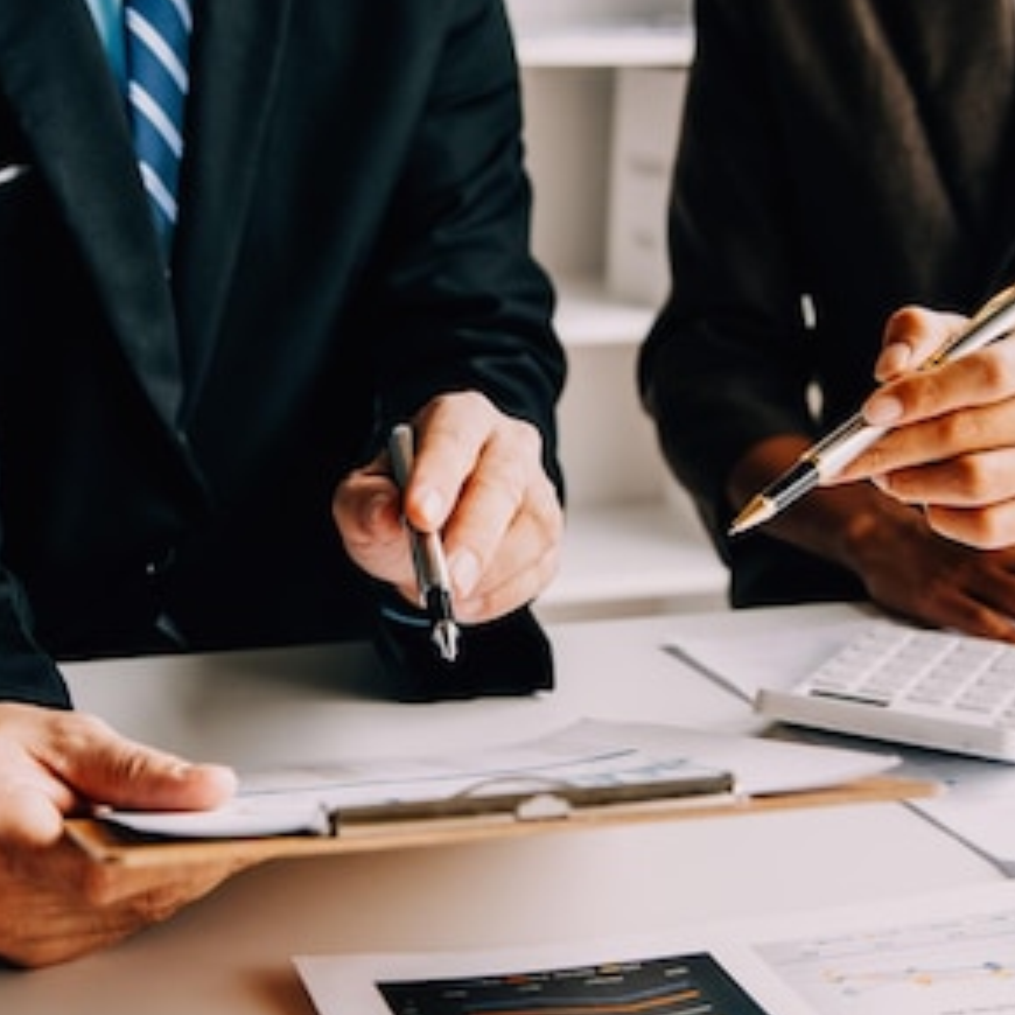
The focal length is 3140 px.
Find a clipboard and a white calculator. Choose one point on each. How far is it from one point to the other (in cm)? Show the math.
Clipboard: pixel (481, 817), depth ≈ 81.2 cm
White calculator: pixel (939, 691), depth ≈ 105.3 cm
Difference in the image plane ≈ 15.7 cm
Depth difference = 105.3 - 81.2 = 24.1 cm
Straight-line distance = √(difference in the image plane² + depth difference²) = √(15.7² + 24.1²) = 28.8 cm
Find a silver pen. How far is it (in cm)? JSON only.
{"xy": [866, 432], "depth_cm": 99.6}
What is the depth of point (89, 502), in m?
1.176
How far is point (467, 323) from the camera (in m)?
1.215
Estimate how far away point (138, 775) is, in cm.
85.2
